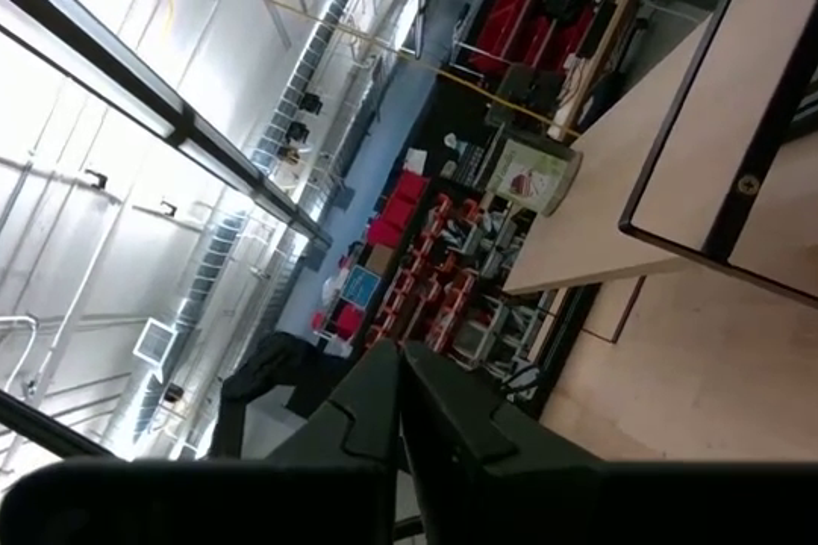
Distance from the jaw tips to the black frame rail near 783,121 along the approach axis (cm)? Return JSON. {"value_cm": 12.5}
Per the end effector's camera, does it need to go up or down to point at the black frame rail near 783,121? Return JSON. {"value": "up"}
lateral delta fingertips to the black frame rail near 783,121
(in cm) Return JSON. Positive means right. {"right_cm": 17.9}
